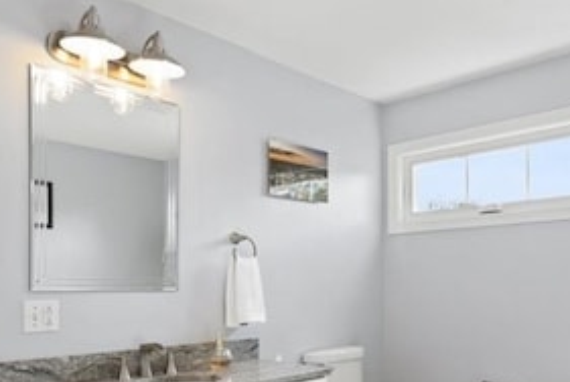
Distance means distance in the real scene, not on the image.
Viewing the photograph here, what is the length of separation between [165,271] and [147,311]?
190 millimetres

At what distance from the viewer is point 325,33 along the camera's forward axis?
9.07ft

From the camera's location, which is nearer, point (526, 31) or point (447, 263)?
point (526, 31)

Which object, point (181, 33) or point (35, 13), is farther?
point (181, 33)

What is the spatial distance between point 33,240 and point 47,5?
84 cm

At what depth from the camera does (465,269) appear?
312 centimetres

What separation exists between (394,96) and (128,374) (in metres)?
2.22

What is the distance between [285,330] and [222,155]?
3.00 feet

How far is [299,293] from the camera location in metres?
3.00

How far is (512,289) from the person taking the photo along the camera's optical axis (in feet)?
9.54

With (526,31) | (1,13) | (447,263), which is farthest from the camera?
(447,263)

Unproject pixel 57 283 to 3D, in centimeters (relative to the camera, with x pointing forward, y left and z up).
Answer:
(216, 82, -35)

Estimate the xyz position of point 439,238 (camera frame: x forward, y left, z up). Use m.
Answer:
(3.27, -0.88, -0.28)

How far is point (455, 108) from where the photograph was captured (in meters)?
3.31

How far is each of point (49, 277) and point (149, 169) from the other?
0.61m

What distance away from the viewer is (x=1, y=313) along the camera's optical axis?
6.57 ft

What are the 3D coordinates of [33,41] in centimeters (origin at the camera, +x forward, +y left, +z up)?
(223, 87, 50)

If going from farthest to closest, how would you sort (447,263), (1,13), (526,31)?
(447,263)
(526,31)
(1,13)

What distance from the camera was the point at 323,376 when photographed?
2413mm

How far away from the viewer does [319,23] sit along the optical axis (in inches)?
105

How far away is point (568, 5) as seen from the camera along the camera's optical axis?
2.43 meters

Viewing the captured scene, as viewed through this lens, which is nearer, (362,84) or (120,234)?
(120,234)

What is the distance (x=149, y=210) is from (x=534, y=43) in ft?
6.27
